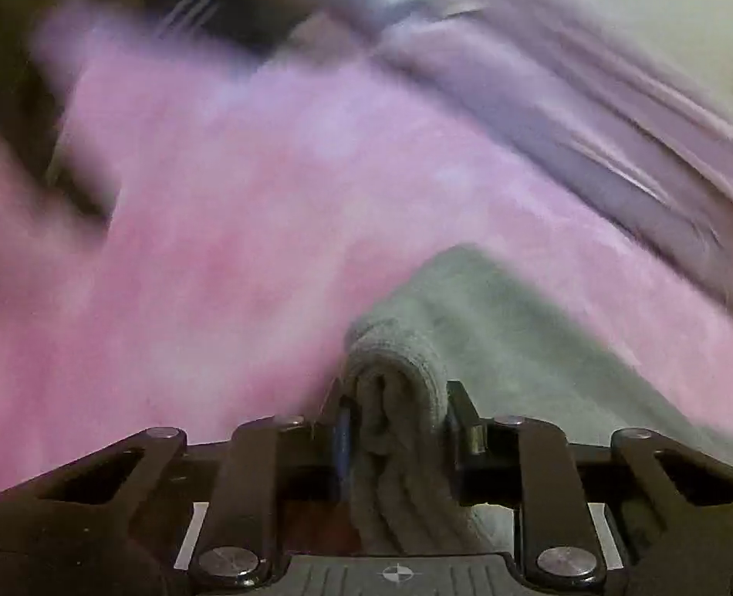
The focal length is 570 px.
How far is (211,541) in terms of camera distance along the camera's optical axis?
6.4cm

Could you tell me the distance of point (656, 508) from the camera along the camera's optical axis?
65 millimetres

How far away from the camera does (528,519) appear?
0.221ft

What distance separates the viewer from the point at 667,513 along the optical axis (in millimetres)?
63

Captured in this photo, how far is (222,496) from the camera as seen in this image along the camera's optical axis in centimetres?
7.4

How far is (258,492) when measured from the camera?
0.245 ft

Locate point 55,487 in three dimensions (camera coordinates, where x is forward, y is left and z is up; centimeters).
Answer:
(7.2, 4.6, -2.8)

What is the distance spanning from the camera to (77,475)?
3.04 inches

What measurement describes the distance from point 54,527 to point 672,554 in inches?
2.93

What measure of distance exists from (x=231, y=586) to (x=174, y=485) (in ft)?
0.089

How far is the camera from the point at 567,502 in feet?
0.229

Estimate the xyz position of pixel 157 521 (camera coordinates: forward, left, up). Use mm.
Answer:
(71, 29, -31)

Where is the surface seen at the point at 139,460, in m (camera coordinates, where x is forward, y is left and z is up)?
(0.084, 0.036, -0.026)

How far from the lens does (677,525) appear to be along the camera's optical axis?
60mm

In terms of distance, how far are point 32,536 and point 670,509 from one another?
0.081 m
